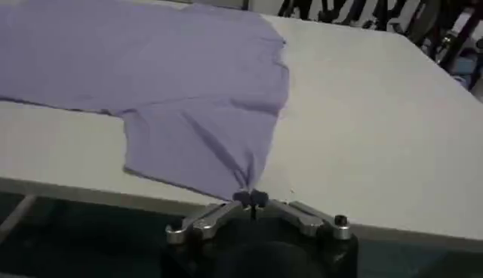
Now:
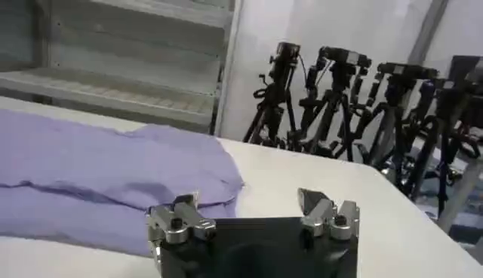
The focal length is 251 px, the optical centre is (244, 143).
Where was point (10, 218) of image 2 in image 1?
[129, 66]
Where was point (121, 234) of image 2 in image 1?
[203, 75]
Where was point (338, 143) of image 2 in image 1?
[372, 22]
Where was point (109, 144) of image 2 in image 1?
[166, 20]
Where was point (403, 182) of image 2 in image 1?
[435, 62]
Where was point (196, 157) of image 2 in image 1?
[240, 28]
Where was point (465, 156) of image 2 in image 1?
out of view
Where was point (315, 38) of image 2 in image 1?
out of view
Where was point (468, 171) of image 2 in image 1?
out of view
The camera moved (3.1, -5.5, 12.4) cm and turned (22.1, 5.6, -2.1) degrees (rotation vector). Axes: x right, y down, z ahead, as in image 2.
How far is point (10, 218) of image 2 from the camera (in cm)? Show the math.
In image 1: (129, 66)
Lens distortion: small
With the camera's turn undone = (129, 66) rotated by (-22.1, -5.6, 2.1) degrees = (105, 159)
Parallax in x = 105 - 10 = 95 px
Pixels from centre = 105 - 244 = -139 px
Depth = (focal length * move right - pixels from centre * move ahead) / parallax = (251 * 3.1 - (-139) * 12.4) / 95 = (778.1 - (-1723.6)) / 95 = 2501.7 / 95 = 26.3 cm
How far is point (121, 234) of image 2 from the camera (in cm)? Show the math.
In image 1: (203, 75)
Lens distortion: small
With the camera's turn undone = (203, 75) rotated by (-22.1, -5.6, 2.1) degrees = (179, 171)
Parallax in y = 171 - 234 = -63 px
Pixels from centre = 171 - 143 = 28 px
Depth = (focal length * move down - pixels from centre * move ahead) / parallax = (251 * (-5.5) - 28 * 12.4) / (-63) = (-1380.5 - 347.2) / (-63) = -1727.7 / (-63) = 27.4 cm
